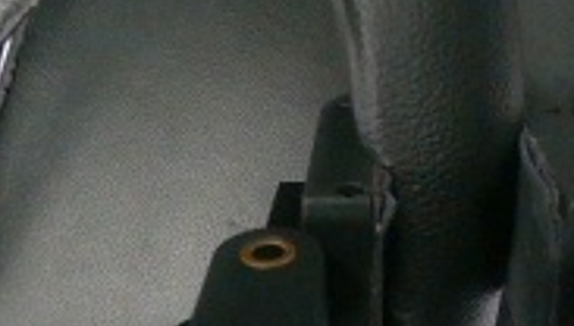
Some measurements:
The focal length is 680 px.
Relative to the camera, the point at 500,236 sits at a depth of 94 mm.
The z-distance from the camera to the strap at 446,101 is 88 mm.
From the lens, the point at 437,1 is about 85 mm away.
The point at 443,161 has a depth from the camera of 90 mm.
